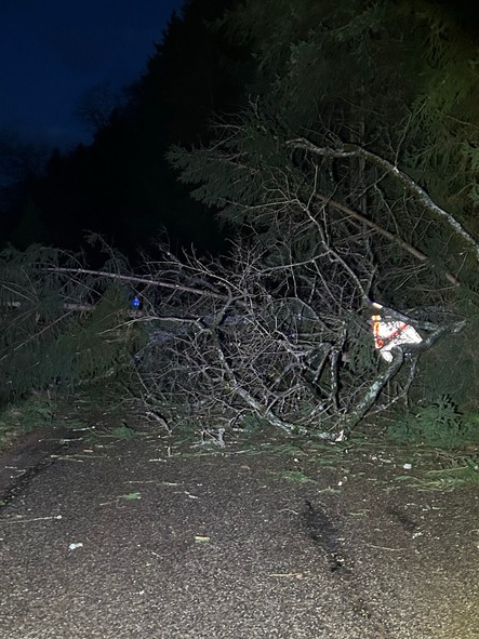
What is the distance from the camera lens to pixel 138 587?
4.13 meters

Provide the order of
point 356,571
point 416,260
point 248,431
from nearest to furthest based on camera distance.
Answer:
1. point 356,571
2. point 248,431
3. point 416,260

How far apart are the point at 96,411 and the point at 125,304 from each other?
1555 mm

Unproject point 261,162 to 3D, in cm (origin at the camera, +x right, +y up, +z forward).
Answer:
(28, 202, 954)

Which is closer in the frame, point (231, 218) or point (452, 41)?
point (452, 41)

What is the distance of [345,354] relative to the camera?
8.83m

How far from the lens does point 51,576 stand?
14.2 feet

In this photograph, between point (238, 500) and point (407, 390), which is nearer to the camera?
point (238, 500)

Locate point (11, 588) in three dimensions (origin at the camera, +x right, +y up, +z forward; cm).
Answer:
(-129, -152, 418)

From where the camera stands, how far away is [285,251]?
9.82 meters

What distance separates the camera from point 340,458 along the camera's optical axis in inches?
274

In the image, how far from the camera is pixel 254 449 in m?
7.44

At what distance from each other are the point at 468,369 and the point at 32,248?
5.68 meters

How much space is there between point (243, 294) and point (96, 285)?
271 centimetres

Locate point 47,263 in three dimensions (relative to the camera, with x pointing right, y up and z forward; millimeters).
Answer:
(-2531, 738, 9845)

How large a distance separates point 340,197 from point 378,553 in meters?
6.25

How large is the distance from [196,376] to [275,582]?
5.01 meters

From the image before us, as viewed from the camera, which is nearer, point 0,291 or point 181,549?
point 181,549

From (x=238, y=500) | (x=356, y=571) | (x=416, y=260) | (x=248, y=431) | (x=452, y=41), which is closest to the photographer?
(x=356, y=571)

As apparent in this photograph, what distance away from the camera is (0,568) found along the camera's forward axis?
450 centimetres

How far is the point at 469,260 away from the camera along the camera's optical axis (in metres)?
8.40

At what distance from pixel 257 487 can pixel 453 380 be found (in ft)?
10.1

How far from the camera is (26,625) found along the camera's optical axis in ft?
12.2
